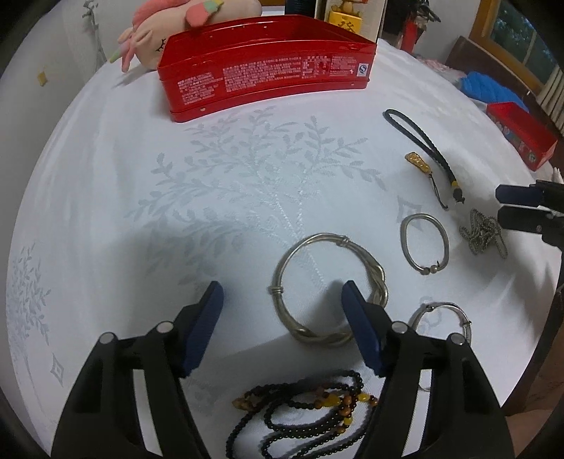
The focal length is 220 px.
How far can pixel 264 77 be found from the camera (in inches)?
7.00

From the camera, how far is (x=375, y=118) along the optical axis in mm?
193

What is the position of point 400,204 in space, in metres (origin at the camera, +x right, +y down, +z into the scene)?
(0.089, -0.021, 0.146)

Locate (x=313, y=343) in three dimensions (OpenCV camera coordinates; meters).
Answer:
(0.017, 0.061, 0.107)

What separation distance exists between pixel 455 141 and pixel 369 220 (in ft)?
0.648

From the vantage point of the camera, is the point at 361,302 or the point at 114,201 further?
the point at 114,201

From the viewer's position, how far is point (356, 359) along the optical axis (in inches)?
4.04

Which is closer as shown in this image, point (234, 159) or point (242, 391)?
point (242, 391)

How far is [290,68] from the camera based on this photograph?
176 millimetres

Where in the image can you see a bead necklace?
(310,413)

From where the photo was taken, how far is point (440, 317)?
11.0 centimetres

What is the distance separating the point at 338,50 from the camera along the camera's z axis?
0.167 meters

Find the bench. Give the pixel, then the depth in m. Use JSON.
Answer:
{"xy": [106, 184], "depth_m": 0.156}

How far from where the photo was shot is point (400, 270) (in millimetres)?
125

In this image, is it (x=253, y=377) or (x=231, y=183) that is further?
(x=231, y=183)

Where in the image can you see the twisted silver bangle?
(328, 286)

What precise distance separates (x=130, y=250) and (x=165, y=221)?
35mm

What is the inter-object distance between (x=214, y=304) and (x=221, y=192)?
3.16 inches

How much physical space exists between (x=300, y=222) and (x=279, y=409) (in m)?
0.115

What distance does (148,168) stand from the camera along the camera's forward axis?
0.160 m
